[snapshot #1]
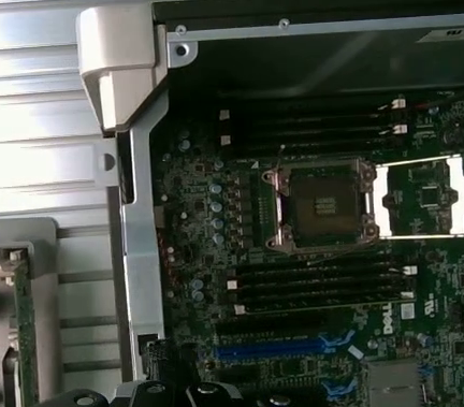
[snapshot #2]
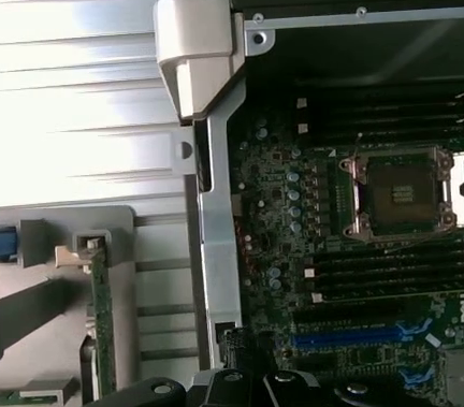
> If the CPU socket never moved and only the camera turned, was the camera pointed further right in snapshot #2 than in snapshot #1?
no
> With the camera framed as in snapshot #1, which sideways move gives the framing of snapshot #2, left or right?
left
